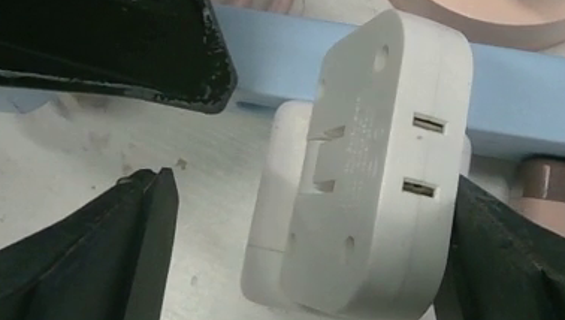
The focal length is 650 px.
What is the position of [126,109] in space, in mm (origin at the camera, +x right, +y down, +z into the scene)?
(-59, -19, 248)

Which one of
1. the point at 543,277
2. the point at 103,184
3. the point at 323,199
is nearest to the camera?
the point at 543,277

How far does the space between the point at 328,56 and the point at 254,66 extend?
0.029m

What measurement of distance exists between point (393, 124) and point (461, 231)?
25 mm

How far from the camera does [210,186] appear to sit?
240mm

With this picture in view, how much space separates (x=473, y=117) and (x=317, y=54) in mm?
49

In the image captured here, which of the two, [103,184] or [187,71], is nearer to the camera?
[187,71]

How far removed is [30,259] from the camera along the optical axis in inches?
3.67

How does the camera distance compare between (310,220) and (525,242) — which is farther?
(310,220)

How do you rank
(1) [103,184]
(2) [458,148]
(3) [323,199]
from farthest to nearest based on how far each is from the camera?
(1) [103,184]
(3) [323,199]
(2) [458,148]

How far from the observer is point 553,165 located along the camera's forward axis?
0.197 metres

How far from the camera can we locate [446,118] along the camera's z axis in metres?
0.129

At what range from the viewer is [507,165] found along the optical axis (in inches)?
9.03

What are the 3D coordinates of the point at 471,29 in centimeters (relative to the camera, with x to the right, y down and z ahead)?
(6.5, -4.5, 21.7)

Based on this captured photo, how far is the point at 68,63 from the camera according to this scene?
14.5 cm

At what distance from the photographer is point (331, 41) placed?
0.629ft

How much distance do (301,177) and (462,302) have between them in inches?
2.63

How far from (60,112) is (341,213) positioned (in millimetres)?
148

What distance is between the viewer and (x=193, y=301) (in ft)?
0.771

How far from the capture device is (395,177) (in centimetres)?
12.8

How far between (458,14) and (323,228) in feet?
0.326

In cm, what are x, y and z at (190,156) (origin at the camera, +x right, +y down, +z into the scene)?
(-3.4, -0.2, 24.3)
